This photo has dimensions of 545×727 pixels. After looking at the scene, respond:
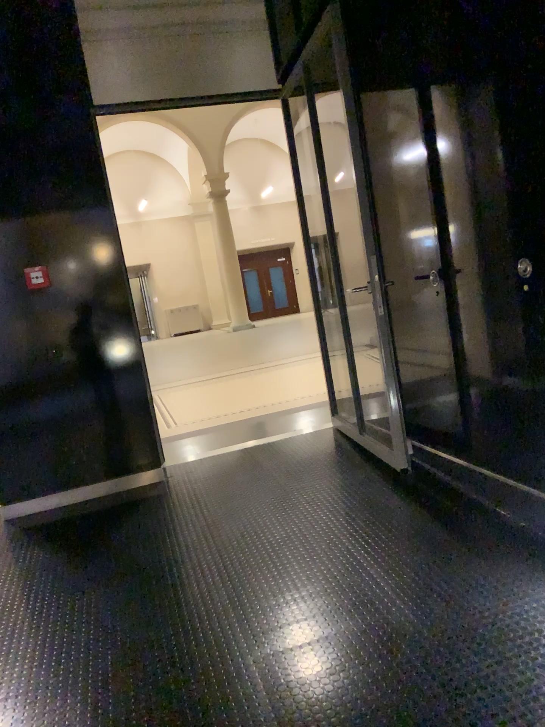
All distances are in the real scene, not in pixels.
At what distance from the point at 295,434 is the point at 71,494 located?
1706 mm

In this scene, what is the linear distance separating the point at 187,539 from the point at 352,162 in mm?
2142

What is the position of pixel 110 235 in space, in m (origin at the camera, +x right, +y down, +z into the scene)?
(-1.03, -0.77, 3.88)

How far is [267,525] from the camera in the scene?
10.3 feet

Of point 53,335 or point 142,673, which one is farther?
point 53,335

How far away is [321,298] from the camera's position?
176 inches

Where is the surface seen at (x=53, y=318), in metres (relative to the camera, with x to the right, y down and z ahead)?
(-1.37, -0.24, 3.81)

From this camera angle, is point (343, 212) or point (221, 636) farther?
point (343, 212)

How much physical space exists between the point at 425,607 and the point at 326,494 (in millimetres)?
1197

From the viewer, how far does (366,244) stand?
3266mm

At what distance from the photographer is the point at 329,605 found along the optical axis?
2.38 metres

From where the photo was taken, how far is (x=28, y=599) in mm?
2750

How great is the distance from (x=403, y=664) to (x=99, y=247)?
9.67 ft

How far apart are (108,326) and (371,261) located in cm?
175

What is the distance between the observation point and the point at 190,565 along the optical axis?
9.30 feet

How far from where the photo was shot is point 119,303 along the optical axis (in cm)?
393

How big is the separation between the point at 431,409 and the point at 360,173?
133 cm

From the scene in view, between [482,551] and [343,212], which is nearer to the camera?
[482,551]

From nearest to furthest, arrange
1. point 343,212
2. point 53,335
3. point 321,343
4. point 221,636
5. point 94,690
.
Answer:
point 94,690 → point 221,636 → point 53,335 → point 343,212 → point 321,343

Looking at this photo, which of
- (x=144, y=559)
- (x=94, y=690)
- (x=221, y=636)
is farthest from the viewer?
(x=144, y=559)

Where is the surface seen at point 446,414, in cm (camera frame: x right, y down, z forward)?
(95, 32, 329)

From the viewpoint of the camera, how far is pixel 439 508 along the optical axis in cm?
305

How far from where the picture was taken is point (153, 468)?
13.1 feet
